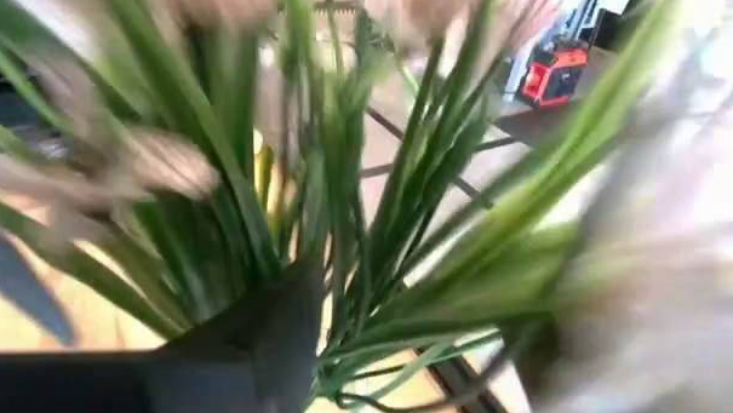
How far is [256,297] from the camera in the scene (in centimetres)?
7.5

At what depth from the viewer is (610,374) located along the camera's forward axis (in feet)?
0.20

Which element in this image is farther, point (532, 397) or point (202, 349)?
point (532, 397)

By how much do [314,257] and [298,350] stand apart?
1.07 inches

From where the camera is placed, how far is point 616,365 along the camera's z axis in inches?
2.38

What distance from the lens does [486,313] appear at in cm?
9.9

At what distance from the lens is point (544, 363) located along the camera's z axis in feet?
0.26

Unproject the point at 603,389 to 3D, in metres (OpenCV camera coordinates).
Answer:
(0.038, 0.029, 0.063)

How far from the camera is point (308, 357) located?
0.09 metres

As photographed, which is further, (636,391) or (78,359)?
(636,391)

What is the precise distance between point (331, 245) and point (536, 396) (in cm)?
6.7

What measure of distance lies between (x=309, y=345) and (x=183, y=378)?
50 mm

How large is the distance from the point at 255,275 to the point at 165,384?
0.09m

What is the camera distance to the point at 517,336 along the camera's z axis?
3.48 inches

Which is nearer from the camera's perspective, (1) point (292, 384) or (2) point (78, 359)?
(2) point (78, 359)

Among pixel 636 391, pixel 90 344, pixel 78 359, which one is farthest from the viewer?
pixel 90 344

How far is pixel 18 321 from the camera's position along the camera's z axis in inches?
11.13

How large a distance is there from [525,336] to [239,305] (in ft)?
0.20

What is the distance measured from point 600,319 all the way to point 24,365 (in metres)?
0.08

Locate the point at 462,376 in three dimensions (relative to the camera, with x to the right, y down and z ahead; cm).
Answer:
(6.9, 12.2, 28.1)

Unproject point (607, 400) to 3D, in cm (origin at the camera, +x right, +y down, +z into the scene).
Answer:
(3.8, 3.1, 6.2)

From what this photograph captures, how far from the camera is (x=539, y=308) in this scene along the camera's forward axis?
0.08 m

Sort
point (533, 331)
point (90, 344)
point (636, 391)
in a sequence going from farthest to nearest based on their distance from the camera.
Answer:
point (90, 344)
point (533, 331)
point (636, 391)
